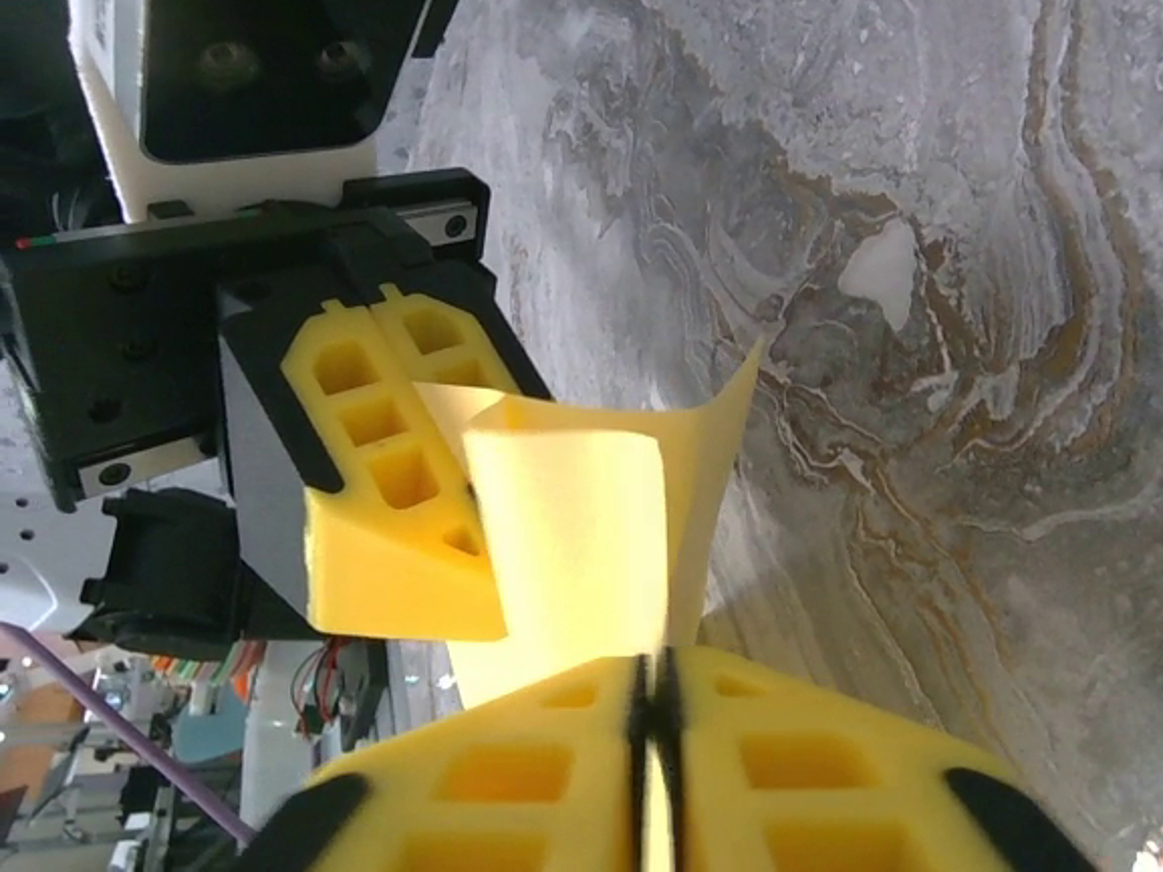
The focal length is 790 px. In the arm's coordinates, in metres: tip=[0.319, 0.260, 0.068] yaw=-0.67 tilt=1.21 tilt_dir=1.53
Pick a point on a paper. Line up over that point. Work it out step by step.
Paper: at (597, 498)
Spot straight below the gripper: (962, 690)
Error right in the image ≈ -0.006 m
Error up in the image ≈ 0.024 m
Image right, in the arm's axes = (cos(yaw), sin(yaw)) = (cos(-0.67), sin(-0.67)) = (0.784, -0.621)
Image up, in the arm's axes = (-sin(yaw), cos(yaw)) = (0.621, 0.784)
Move = error right × image right + error up × image up = -0.006 × (0.784, -0.621) + 0.024 × (0.621, 0.784) = (0.010, 0.023) m
Goal = tip + move = (0.319, 0.260) + (0.010, 0.023) = (0.329, 0.283) m
Length of the move = √(0.010² + 0.023²) = 0.025 m
Lined up before the move (within 0.02 m)? 0.025 ≥ 0.02, so no
